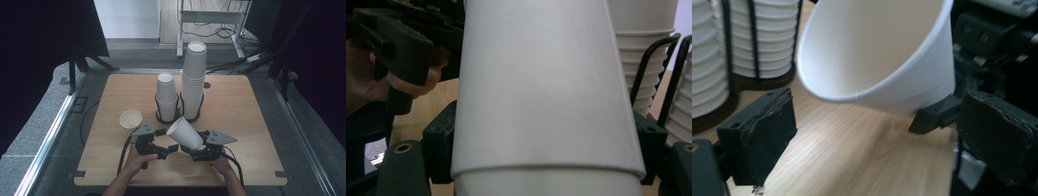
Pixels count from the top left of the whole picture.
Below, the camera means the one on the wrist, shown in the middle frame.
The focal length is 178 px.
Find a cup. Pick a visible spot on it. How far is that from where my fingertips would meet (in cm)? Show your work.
Where the fingertips would meet: pixel (532, 108), depth ~ 11.2 cm
Cup: pixel (542, 89), depth ~ 6.0 cm
Forward = object depth - fingertip depth = 6.0 - 11.2 = -5.2 cm
Right of the fingertips ~ -0.1 cm
Down from the fingertips ~ -0.9 cm
Straight-line distance = sqrt(forward**2 + right**2 + down**2) = sqrt((-5.2)**2 + (-0.1)**2 + (-0.9)**2) = 5.3 cm
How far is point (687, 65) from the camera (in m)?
0.16
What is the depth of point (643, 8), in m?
0.18
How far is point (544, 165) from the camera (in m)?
0.05
